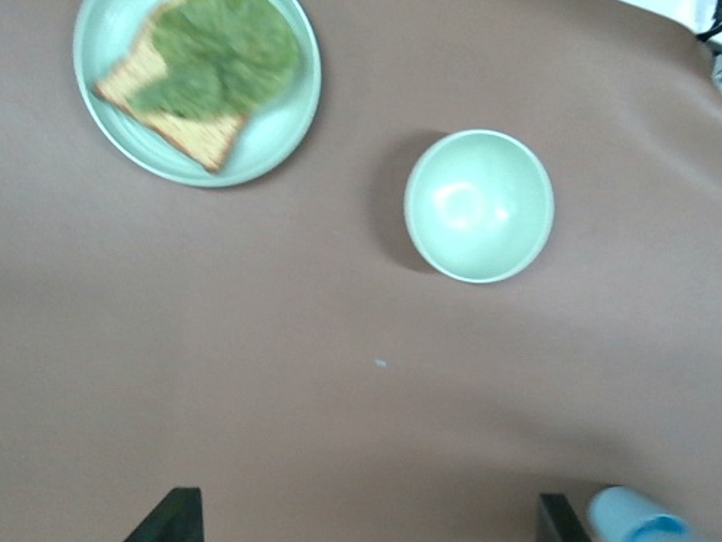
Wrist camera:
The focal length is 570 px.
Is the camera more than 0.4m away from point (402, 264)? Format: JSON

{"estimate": true}

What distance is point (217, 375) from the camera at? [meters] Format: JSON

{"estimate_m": 0.546}

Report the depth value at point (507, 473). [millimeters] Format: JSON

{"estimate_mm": 580}

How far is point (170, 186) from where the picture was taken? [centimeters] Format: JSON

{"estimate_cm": 53.2}

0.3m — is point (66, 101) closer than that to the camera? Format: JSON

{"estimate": false}

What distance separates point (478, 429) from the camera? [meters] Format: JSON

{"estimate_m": 0.574}

